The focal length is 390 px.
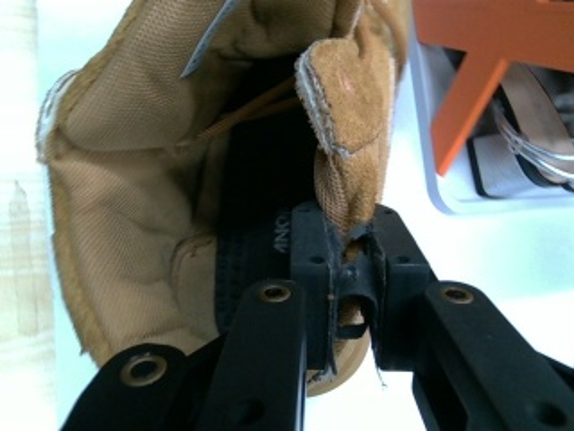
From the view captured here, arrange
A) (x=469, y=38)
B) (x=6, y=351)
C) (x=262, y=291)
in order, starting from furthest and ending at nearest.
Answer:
(x=469, y=38) → (x=6, y=351) → (x=262, y=291)

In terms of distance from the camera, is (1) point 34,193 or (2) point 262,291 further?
(1) point 34,193

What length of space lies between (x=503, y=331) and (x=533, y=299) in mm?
316

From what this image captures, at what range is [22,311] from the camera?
0.228m

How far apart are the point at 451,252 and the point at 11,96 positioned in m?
0.316

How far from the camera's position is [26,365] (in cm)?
22.5

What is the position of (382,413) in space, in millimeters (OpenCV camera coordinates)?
(66, 136, 263)

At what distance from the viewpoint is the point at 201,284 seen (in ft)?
0.487

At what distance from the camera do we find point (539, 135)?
0.858 ft

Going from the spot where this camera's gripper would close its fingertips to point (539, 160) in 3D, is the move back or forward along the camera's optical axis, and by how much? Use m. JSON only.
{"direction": "forward", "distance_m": 0.127}

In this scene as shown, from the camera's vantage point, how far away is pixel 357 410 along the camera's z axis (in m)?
0.258

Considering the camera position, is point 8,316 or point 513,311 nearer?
point 8,316

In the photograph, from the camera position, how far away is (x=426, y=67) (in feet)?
0.992

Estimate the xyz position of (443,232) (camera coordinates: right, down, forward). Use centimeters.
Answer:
(12.4, 1.3, 29.9)

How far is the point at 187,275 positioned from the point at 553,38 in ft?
0.711

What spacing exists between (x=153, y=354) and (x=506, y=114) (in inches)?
11.39

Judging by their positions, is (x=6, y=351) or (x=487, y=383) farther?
(x=6, y=351)

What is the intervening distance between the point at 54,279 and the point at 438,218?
0.264 m

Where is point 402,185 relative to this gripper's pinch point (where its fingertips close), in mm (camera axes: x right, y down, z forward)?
(72, -29, 181)

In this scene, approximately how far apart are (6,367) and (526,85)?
0.384 meters

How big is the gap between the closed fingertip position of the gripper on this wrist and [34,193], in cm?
20.9

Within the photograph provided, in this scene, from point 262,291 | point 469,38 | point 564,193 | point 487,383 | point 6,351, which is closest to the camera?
point 487,383

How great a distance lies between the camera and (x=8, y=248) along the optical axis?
0.756 ft

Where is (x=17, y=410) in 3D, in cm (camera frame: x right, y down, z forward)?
(-14.9, 10.8, 22.1)

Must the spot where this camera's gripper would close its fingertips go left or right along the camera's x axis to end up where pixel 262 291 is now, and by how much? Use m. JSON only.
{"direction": "left", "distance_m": 0.021}

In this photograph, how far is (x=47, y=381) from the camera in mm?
226

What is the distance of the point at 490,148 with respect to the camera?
0.286m
